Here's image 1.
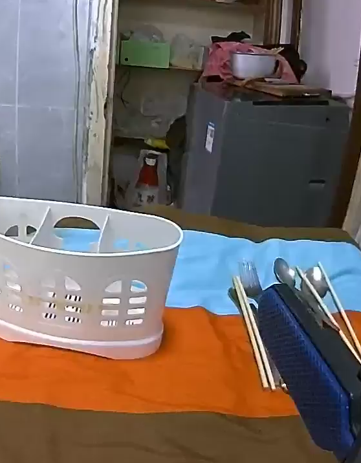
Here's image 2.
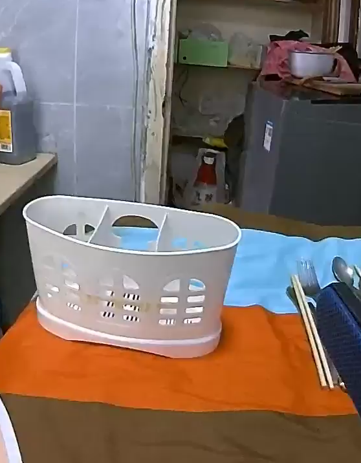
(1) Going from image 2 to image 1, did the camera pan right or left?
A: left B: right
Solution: B
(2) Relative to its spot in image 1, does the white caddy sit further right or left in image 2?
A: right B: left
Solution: A
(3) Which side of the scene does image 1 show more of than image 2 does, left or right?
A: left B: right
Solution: B
